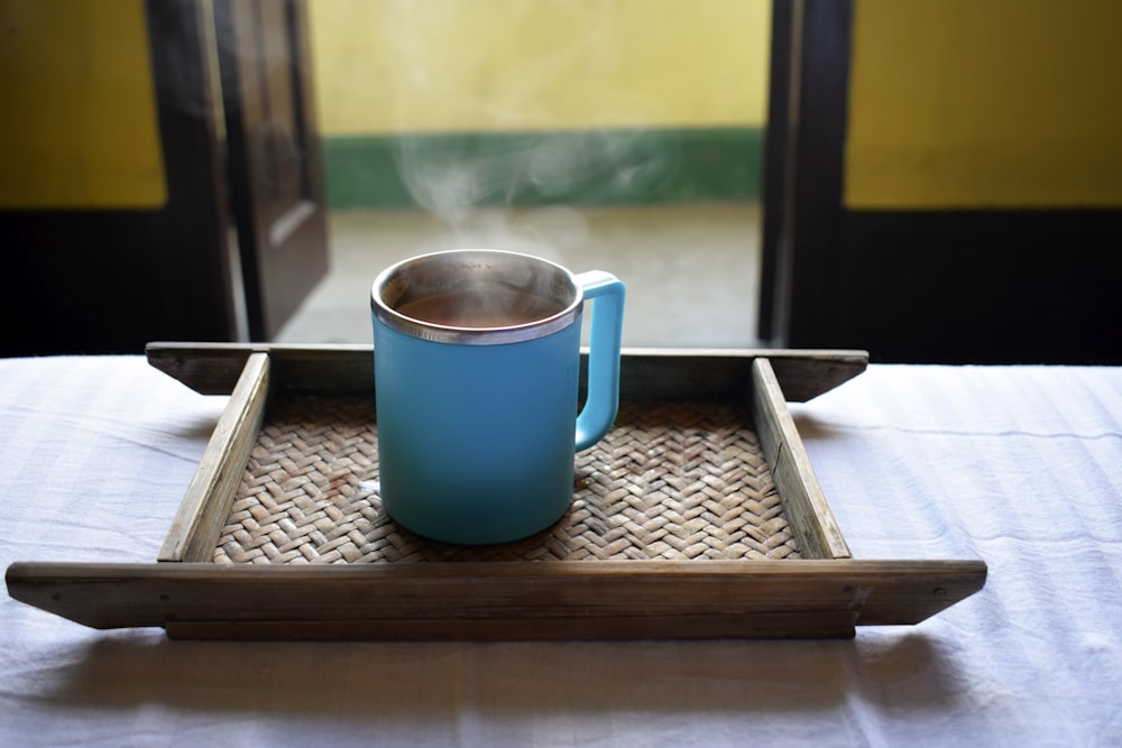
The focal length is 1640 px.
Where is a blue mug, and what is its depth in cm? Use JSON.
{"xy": [487, 390], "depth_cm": 64.7}
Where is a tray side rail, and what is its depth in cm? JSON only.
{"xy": [634, 370], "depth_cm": 80.7}
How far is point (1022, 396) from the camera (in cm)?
82.1
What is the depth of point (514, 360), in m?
0.645
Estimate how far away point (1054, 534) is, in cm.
70.6
